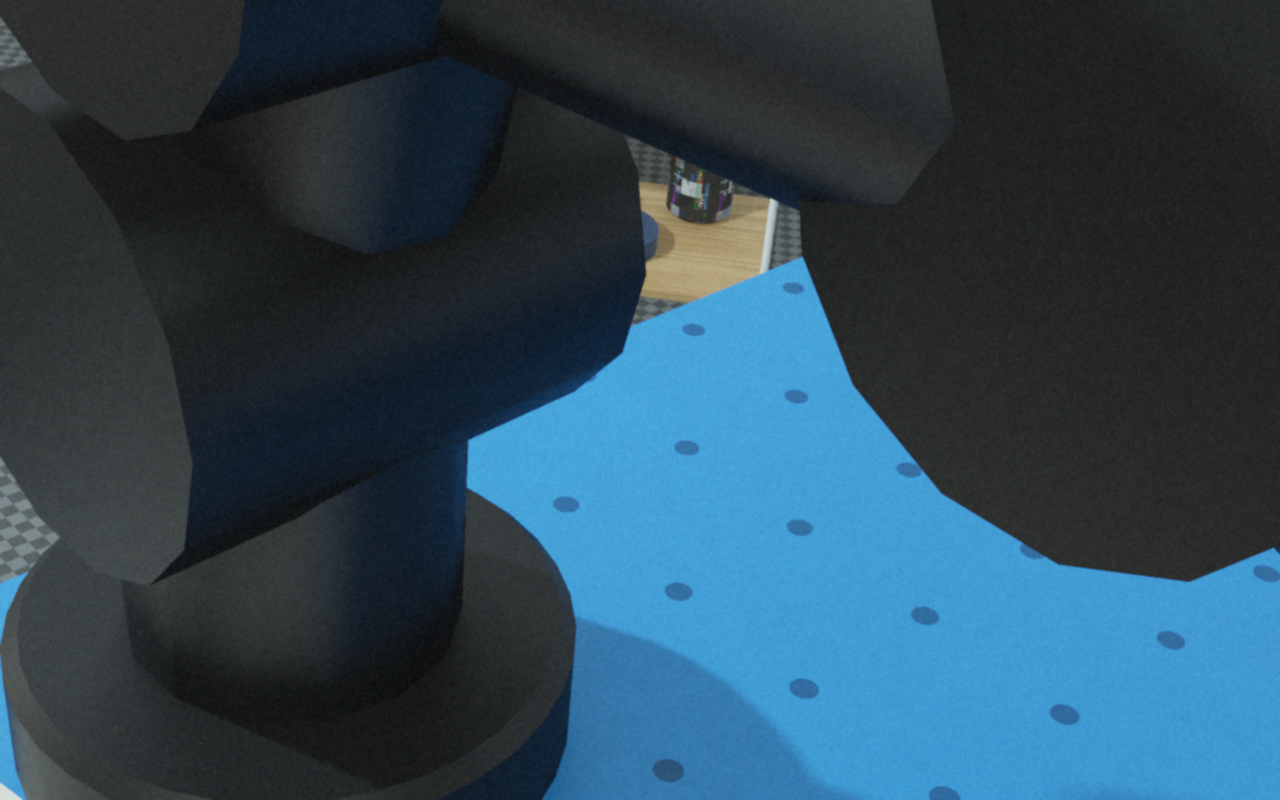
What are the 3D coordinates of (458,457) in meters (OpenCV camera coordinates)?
(-0.038, 0.012, 0.397)

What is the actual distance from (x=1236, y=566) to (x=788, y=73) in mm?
316

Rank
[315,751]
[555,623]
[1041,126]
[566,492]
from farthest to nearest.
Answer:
[566,492], [555,623], [315,751], [1041,126]

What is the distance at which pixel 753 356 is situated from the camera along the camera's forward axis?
0.601m

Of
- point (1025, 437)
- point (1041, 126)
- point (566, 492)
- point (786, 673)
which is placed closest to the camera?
point (1041, 126)

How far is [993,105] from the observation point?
256 millimetres

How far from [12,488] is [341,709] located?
141.2 cm

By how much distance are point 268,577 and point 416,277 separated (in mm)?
76

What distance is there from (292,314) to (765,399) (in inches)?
10.87

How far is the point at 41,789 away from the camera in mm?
402

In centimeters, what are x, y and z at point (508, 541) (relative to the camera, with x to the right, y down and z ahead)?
(-3.2, 3.4, 45.6)

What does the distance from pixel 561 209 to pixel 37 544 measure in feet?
4.605

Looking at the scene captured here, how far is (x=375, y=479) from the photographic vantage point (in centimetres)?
37.2

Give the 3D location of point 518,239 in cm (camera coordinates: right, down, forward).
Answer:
(-2.3, -3.0, 35.5)

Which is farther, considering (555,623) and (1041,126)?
(555,623)

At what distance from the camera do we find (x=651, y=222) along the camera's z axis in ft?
7.094

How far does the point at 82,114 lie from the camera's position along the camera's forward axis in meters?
0.316

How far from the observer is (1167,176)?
0.788ft

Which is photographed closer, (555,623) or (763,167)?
(763,167)

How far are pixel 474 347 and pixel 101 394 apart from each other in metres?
0.068

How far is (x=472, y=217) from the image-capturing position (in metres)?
0.347

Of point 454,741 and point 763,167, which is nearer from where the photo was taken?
point 763,167

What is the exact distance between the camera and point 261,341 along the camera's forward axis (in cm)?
32.0
